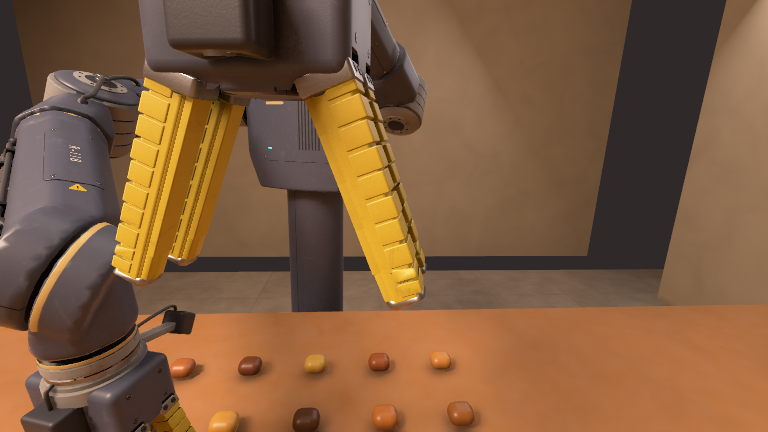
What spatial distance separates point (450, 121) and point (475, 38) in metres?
0.743

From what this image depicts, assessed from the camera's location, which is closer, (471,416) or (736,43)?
(471,416)

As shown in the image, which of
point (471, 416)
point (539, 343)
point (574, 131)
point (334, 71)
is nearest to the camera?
point (334, 71)

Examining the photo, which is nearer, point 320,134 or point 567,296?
point 320,134

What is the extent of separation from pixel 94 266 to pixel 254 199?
10.388 ft

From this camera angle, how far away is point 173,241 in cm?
18.2

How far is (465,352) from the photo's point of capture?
0.656m

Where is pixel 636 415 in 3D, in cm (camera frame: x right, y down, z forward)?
(38.2, 30.2, 51.7)

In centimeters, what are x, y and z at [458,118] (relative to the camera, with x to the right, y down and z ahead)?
(70.0, -91.6, 320.9)

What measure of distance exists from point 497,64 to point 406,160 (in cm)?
119.6

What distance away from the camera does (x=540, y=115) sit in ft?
10.722

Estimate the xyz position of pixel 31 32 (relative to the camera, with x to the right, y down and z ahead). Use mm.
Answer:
(-2849, -1483, 2762)

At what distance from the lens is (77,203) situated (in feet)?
0.900

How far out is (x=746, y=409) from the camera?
535 millimetres

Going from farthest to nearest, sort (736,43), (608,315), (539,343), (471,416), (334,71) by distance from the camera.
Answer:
(736,43)
(608,315)
(539,343)
(471,416)
(334,71)

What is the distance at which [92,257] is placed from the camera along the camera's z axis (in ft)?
0.774

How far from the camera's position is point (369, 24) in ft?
0.553

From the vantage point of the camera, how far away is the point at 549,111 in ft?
10.716

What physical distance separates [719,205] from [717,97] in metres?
0.717

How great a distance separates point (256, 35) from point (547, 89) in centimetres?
365.6

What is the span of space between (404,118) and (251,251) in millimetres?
2985

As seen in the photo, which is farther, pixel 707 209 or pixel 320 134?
pixel 707 209

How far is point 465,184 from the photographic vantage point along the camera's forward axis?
11.038 feet
